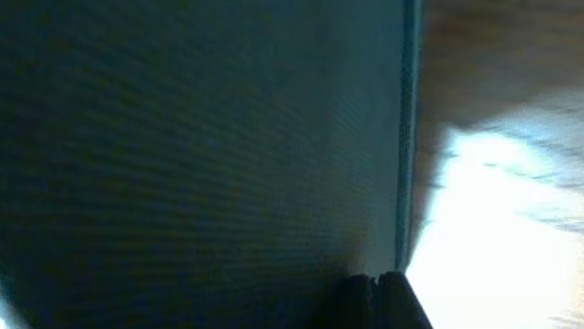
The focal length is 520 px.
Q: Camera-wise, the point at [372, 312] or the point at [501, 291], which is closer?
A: the point at [372, 312]
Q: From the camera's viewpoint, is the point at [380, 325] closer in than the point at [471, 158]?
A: yes
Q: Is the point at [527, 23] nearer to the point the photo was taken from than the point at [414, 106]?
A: yes
